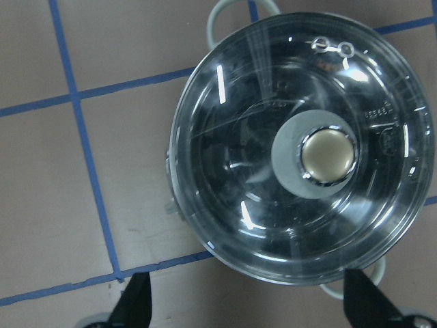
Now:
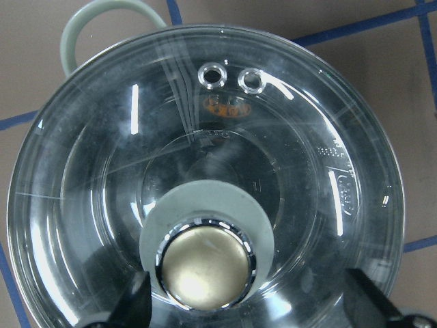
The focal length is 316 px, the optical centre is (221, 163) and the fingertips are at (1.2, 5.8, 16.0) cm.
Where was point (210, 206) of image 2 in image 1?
[319, 121]
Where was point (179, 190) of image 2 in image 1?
[297, 117]
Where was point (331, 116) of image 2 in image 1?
[388, 83]
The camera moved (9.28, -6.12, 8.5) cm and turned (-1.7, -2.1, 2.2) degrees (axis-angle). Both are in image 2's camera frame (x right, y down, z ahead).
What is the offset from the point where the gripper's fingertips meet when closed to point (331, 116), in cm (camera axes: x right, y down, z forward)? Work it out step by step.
Match in image 1: (388, 83)
Lens distortion: small
Without the rotation = (388, 83) rotated by (1.7, 2.1, -2.2) degrees = (401, 64)
Parallax in x = 401 - 331 = 70 px
Pixels from centre = 401 - 221 = 180 px
Depth = (focal length × move right - pixels from centre × move ahead) / parallax = (316 × 9.28 - 180 × 8.5) / 70 = (2932.48 - 1530) / 70 = 1402.48 / 70 = 20.0 cm
Right of the camera = (x - centre x) × depth / focal length = (331 - 221) × 20.0 / 316 = 7.0 cm
Down from the camera = (y - centre y) × depth / focal length = (116 - 163) × 20.0 / 316 = -3.0 cm
Offset = (right, down, depth) - fingertips = (7.0, -3.0, 20.0) - (1.2, 5.8, 16.0) = (5.8, -8.8, 4.0) cm
Between the fingers? no
